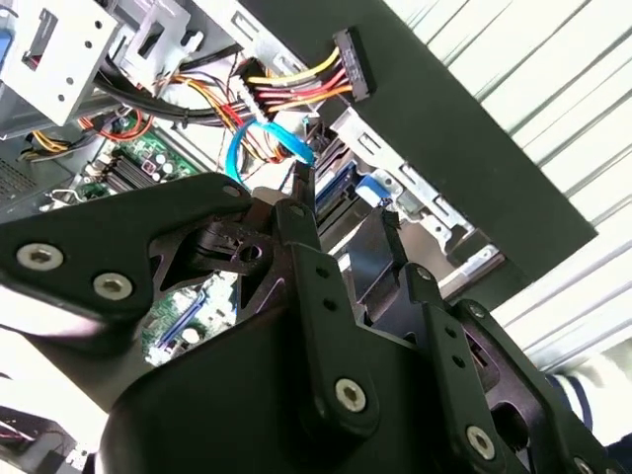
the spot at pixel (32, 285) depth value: 2.3 inches
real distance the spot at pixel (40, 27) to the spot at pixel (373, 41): 5.7 inches
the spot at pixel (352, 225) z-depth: 8.2 inches
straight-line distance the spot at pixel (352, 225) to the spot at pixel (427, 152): 2.3 inches
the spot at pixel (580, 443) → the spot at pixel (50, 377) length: 4.1 inches
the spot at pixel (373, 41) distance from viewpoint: 5.9 inches
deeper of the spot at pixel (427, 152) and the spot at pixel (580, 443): The spot at pixel (427, 152)
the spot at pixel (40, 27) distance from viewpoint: 6.7 inches
